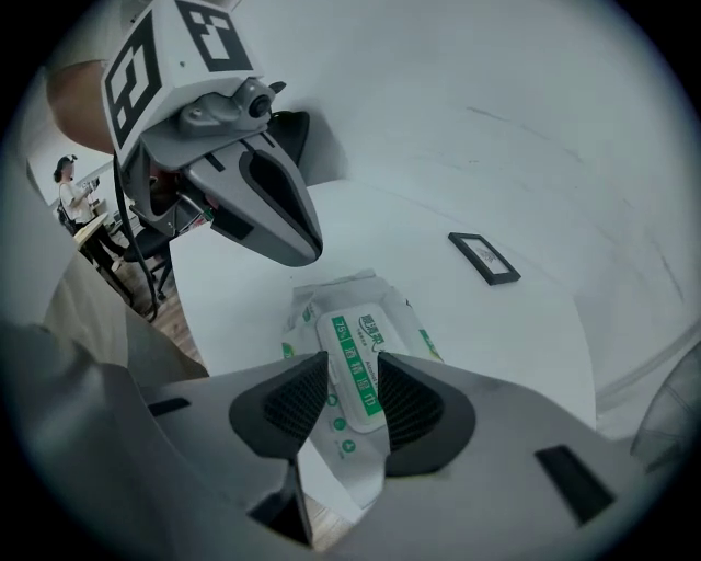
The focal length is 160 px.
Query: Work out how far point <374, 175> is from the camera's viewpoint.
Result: 53.7 cm
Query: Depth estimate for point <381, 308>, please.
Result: 15.7 cm
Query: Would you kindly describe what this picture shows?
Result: A fisheye view shows two grey grippers over a white table with a packet of wipes and a small dark-framed item, while a person stands in the background on the left.
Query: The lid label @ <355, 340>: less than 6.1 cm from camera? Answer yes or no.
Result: no
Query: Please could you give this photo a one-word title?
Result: Grippers
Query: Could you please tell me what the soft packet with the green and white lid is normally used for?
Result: It holds wet wipes, which are normally used for cleaning or disinfecting hands and surfaces.
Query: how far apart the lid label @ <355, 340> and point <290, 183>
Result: 13.7 cm
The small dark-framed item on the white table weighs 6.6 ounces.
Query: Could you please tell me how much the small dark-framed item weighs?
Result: 6.6 ounces
